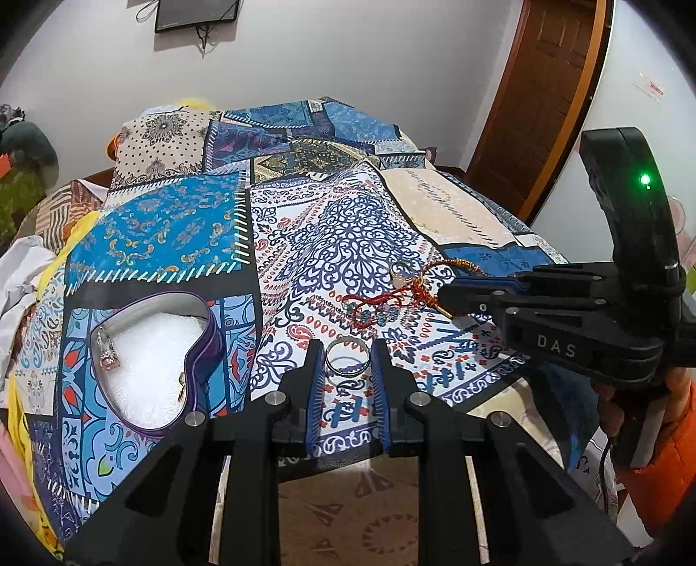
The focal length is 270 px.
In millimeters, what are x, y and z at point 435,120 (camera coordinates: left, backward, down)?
(-642, -1657, -1187)

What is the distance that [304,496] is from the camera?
85 millimetres

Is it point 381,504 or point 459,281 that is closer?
point 381,504

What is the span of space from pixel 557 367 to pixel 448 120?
2.125 metres

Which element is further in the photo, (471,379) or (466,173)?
(466,173)

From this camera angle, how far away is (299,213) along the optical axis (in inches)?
11.26

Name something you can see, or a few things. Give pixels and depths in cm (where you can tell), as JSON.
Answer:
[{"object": "patterned rug", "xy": [348, 513]}, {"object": "wooden door", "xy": [543, 87]}, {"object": "orange sleeve", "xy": [672, 439]}, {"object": "pink-stone ring", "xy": [106, 353]}, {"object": "plain silver ring", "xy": [345, 358]}, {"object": "purple heart-shaped box", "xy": [214, 334], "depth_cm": 15.3}]

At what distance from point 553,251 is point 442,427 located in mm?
379

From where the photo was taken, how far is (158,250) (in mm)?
219

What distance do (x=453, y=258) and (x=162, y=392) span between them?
0.241m

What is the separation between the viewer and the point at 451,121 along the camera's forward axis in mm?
1700

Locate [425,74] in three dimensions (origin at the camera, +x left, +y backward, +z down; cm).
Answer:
(-50.8, -132.4, -135.9)

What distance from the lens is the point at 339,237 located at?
207mm

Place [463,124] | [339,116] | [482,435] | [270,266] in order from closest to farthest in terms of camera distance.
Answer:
1. [482,435]
2. [270,266]
3. [339,116]
4. [463,124]

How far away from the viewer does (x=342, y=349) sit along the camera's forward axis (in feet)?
0.487

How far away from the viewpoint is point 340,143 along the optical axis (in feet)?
1.668

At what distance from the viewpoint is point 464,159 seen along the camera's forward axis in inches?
80.07

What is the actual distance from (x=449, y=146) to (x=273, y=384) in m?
2.296
